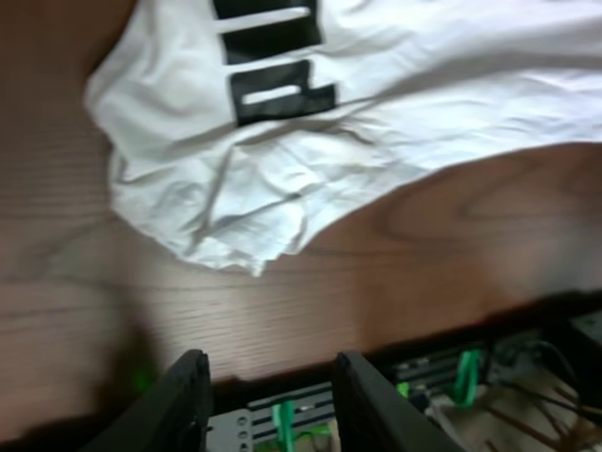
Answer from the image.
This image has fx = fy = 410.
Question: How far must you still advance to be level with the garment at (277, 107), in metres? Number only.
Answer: 0.254

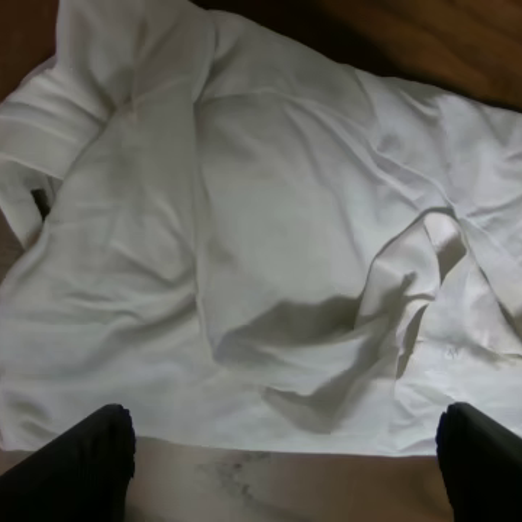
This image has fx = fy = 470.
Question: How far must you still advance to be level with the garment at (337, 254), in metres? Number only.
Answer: 0.108

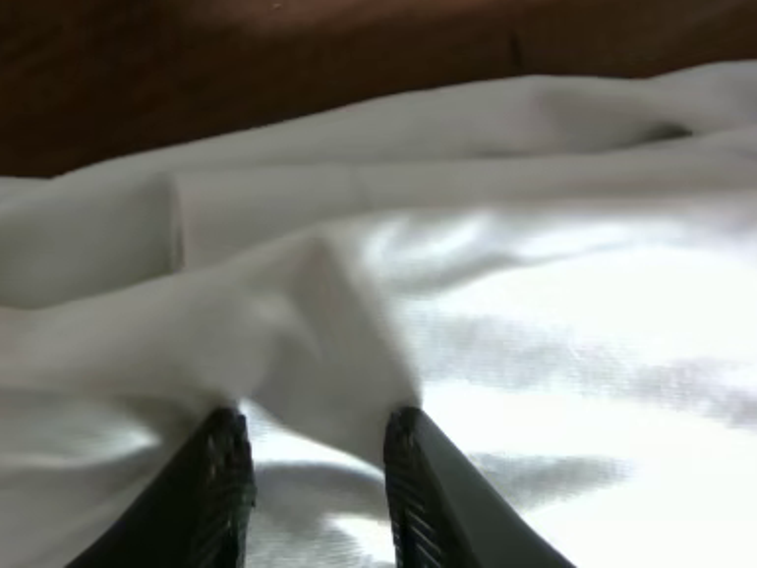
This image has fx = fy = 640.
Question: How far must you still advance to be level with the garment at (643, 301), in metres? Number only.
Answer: 0.020

